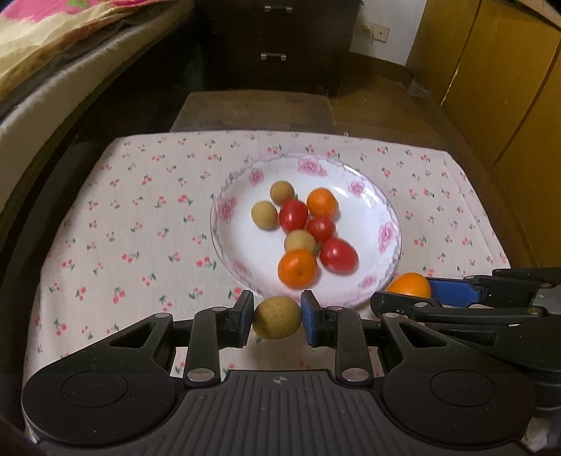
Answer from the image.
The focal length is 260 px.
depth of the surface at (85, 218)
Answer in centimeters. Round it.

26cm

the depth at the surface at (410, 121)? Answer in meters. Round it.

0.99m

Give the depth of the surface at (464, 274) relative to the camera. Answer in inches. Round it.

10in

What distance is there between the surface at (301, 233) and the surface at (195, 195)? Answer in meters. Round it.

0.14m

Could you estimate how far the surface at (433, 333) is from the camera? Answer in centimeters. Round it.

8cm

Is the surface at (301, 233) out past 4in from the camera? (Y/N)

Y

